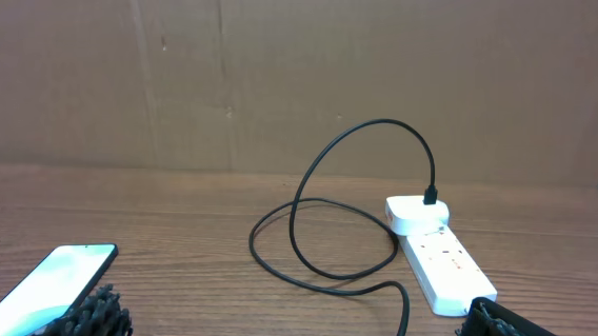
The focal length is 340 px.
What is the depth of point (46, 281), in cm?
35.7
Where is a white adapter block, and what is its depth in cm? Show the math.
Pixel: (415, 217)
Edge pixels: (386, 215), (449, 215)
Size in the image = 449 - 386 = 63 px
Physical size ≈ 7.1 cm
Depth = focal length * physical size / size in the image = 340 * 7.1 / 63 = 38.3 cm
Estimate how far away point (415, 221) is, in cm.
39.6
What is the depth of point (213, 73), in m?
0.569
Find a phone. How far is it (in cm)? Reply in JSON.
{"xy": [59, 282], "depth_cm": 35.5}
